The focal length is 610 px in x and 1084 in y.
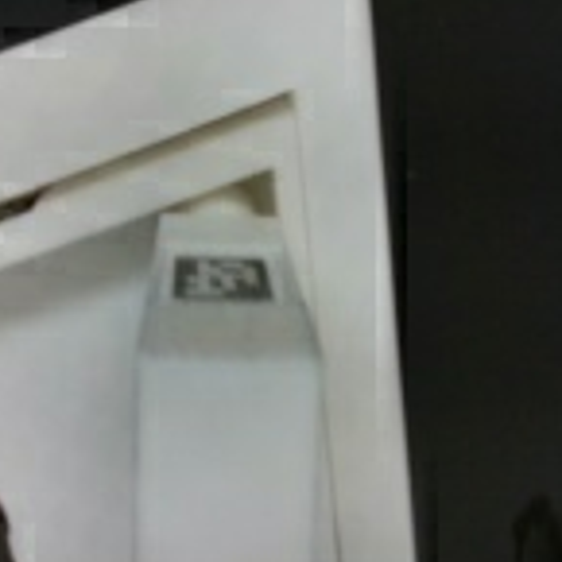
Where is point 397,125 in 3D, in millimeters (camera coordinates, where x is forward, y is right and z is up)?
(192, 36, 27)

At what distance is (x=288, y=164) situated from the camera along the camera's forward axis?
0.163 meters

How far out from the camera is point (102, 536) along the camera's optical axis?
0.199 m

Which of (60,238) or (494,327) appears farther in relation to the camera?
(494,327)

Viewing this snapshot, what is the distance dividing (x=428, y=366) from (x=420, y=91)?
1.98 inches

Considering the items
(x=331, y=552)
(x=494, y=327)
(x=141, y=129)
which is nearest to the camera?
(x=141, y=129)

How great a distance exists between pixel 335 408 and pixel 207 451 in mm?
71

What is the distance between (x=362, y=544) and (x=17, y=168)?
0.113 meters

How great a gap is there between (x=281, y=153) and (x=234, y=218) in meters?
0.016

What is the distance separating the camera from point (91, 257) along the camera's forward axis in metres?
0.185

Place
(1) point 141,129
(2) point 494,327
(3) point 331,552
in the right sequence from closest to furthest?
(1) point 141,129
(3) point 331,552
(2) point 494,327

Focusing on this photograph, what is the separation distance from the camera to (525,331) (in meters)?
0.208

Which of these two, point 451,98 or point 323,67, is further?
point 451,98

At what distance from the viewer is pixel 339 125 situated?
0.162 m

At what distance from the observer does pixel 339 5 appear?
158 mm

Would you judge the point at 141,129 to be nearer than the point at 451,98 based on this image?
Yes

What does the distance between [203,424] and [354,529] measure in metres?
0.084

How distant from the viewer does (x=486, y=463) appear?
0.213 metres

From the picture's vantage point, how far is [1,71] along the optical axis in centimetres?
14.9

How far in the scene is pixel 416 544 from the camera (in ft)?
0.698

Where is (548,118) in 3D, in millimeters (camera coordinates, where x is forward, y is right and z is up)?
(198, 83, 29)

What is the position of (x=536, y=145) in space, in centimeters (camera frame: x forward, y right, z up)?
(19.9, 7.9, 2.4)
